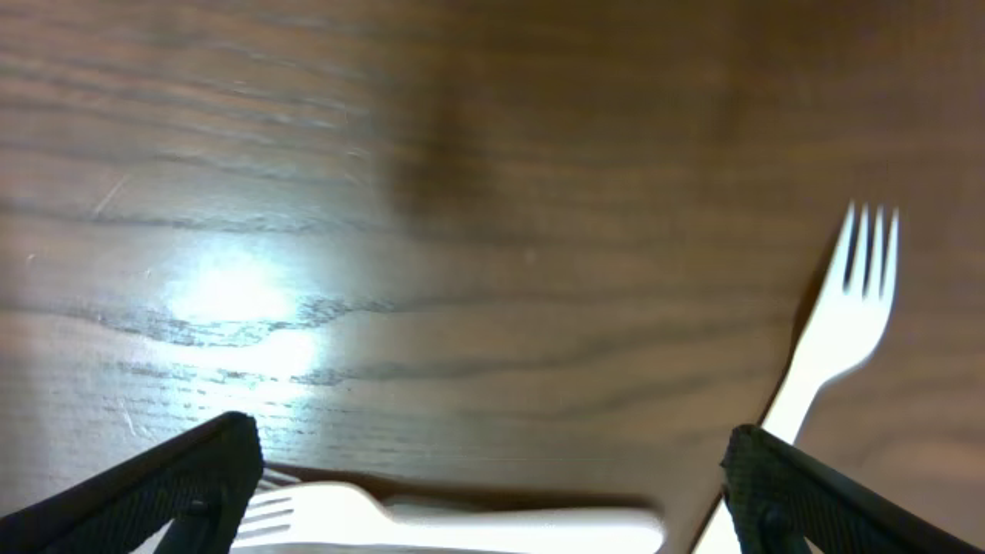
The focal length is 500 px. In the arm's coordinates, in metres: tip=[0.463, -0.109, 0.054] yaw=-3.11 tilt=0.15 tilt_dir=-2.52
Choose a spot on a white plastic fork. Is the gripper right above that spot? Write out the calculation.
White plastic fork: pixel (850, 316)
Where the gripper would land: (463, 317)
Offset right in the picture ~ 0.122 m
Offset up in the picture ~ -0.001 m
Picture right, in the arm's axes = (cos(yaw), sin(yaw)) = (cos(-3.11), sin(-3.11)) = (-1.000, -0.032)
Picture up, in the arm's axes = (-sin(yaw), cos(yaw)) = (0.032, -1.000)
Move = offset right * picture right + offset up * picture up = 0.122 * (-1.000, -0.032) + (-0.001) * (0.032, -1.000) = (-0.122, -0.003) m
Target = tip + move = (0.463, -0.109) + (-0.122, -0.003) = (0.341, -0.112) m
Length of the move = sqrt((-0.122)**2 + (-0.003)**2) = 0.122 m
Lined up (within 0.02 m)? 0.122 >= 0.02, so no
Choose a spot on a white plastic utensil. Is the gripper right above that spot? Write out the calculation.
White plastic utensil: pixel (316, 513)
Where the gripper would land: (463, 317)
Offset right in the picture ~ -0.056 m
Offset up in the picture ~ -0.078 m
Picture right, in the arm's axes = (cos(yaw), sin(yaw)) = (cos(-3.11), sin(-3.11)) = (-1.000, -0.032)
Picture up, in the arm's axes = (-sin(yaw), cos(yaw)) = (0.032, -1.000)
Move = offset right * picture right + offset up * picture up = -0.056 * (-1.000, -0.032) + (-0.078) * (0.032, -1.000) = (0.054, 0.080) m
Target = tip + move = (0.463, -0.109) + (0.054, 0.080) = (0.517, -0.029) m
Length of the move = sqrt(0.054**2 + 0.080**2) = 0.097 m
Lined up (within 0.02 m)? 0.097 >= 0.02, so no
